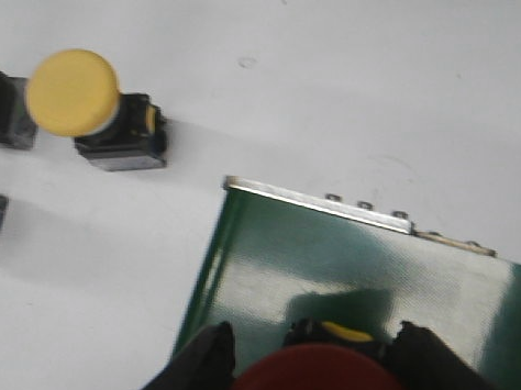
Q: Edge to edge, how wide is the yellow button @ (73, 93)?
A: 3.8 centimetres or so.
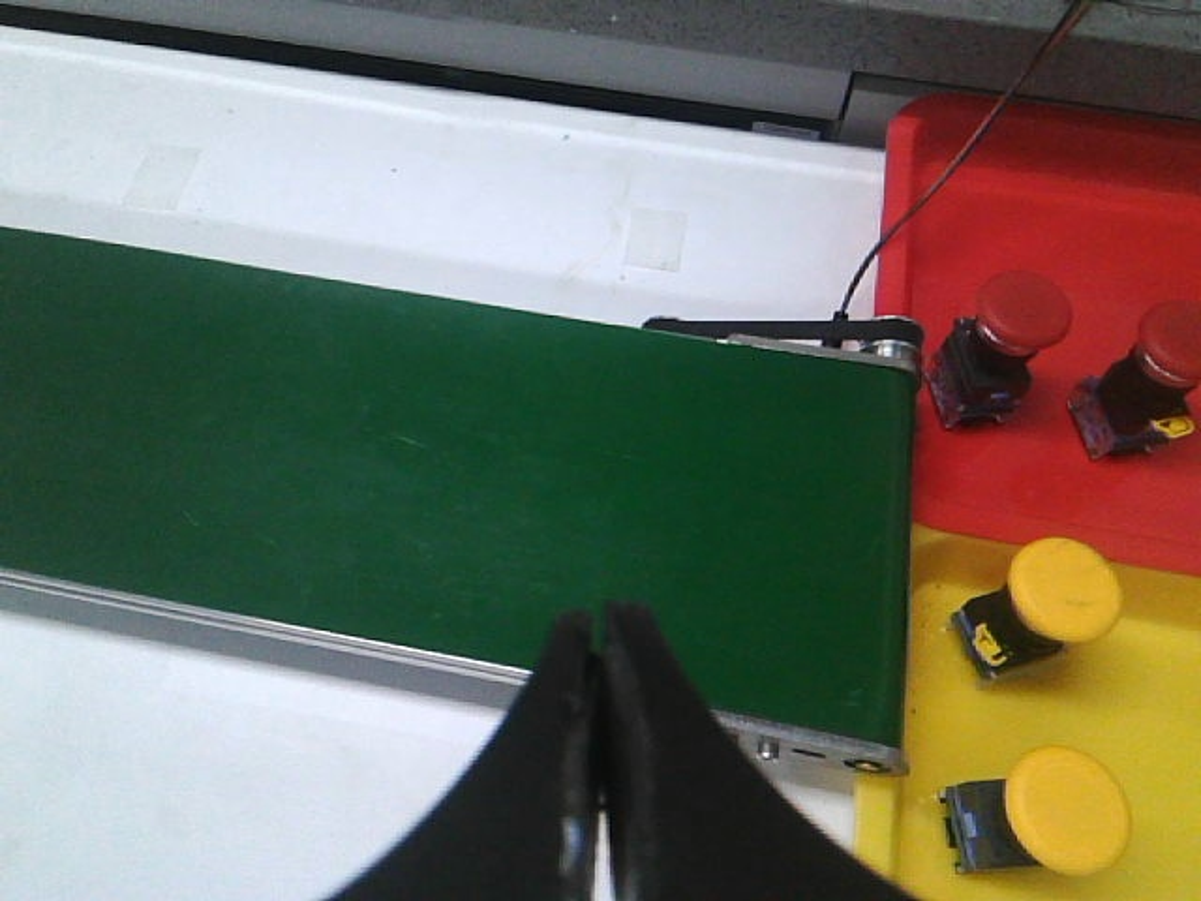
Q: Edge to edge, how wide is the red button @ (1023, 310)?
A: 3.7 centimetres or so.
